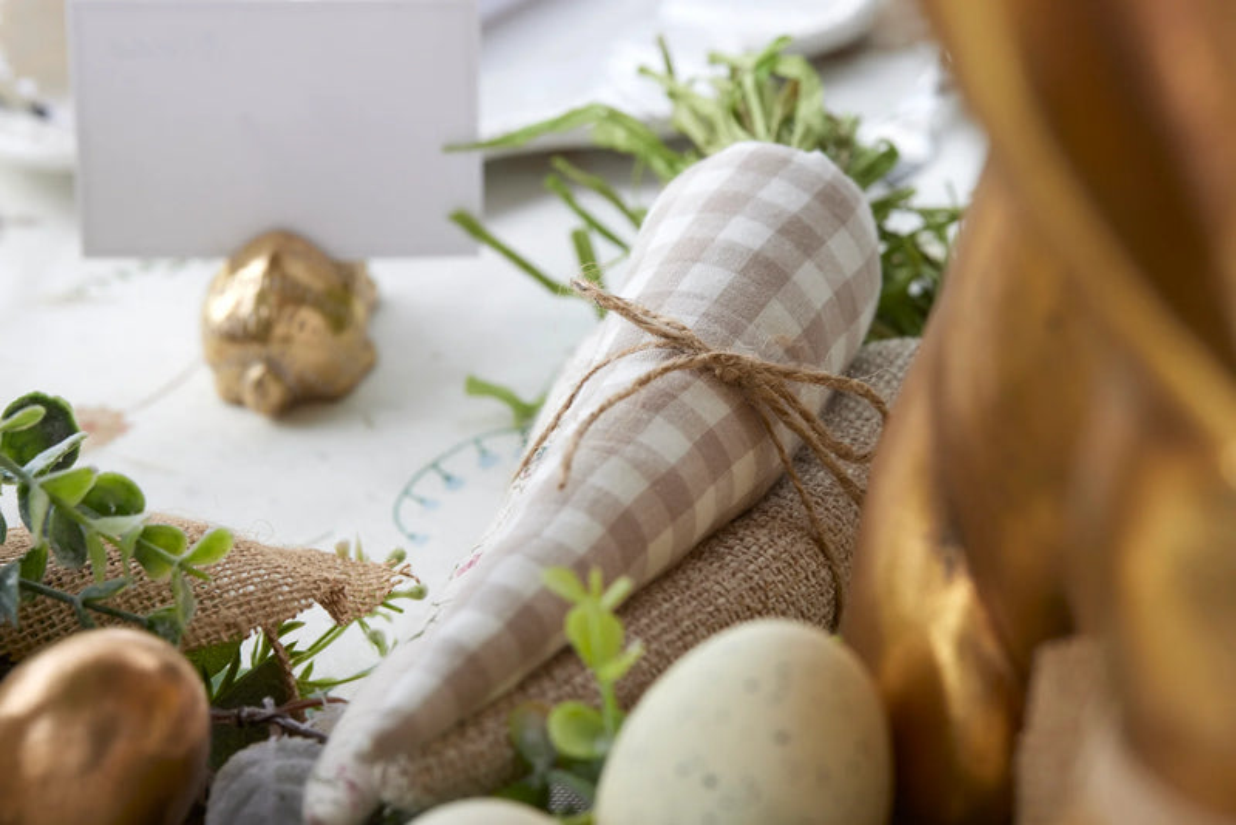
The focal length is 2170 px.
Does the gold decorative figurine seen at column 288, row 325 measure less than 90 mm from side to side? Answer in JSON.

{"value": true}

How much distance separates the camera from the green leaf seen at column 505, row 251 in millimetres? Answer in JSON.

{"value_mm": 552}

